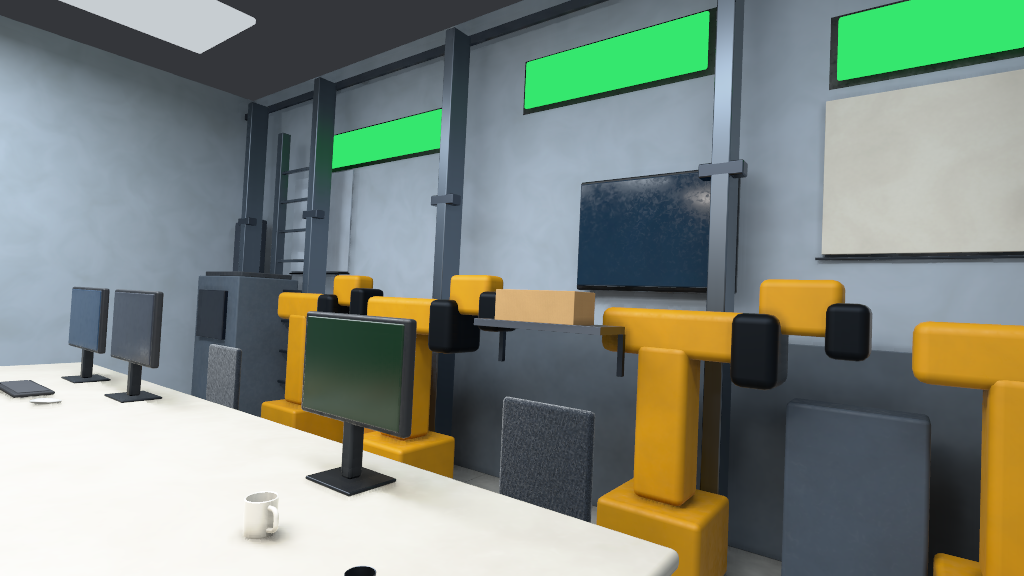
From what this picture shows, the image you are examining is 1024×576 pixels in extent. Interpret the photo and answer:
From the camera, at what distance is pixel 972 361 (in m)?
1.908

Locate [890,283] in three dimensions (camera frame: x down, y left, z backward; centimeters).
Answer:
(-2.3, -195.5, -273.1)

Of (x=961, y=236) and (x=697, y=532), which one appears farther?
(x=961, y=236)

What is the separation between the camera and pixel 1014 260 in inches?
96.73

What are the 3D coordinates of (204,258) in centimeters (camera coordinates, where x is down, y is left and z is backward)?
(-35.5, 370.0, -636.4)

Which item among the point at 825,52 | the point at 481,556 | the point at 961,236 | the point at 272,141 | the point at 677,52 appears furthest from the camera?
the point at 272,141

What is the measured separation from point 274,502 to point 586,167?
3130 millimetres

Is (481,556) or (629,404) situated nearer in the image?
(481,556)

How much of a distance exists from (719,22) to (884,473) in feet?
7.866

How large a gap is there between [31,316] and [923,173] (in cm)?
719.4

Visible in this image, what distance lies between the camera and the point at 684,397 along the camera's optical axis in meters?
2.571

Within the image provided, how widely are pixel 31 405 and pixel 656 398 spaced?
9.664ft

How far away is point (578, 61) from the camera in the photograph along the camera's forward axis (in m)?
3.861

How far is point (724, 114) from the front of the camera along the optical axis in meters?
2.882

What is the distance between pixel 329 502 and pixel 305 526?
158 millimetres

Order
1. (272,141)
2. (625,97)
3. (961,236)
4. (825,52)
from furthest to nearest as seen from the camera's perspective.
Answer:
(272,141)
(625,97)
(825,52)
(961,236)

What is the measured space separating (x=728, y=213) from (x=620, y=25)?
174.1 centimetres

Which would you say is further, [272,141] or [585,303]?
[272,141]

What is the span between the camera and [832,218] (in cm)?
287.4

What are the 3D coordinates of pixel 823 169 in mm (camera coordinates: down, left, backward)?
(-658, -1730, -2938)

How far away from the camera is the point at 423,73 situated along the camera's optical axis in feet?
16.120

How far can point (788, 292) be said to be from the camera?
2.346 metres

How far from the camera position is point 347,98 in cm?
559.3
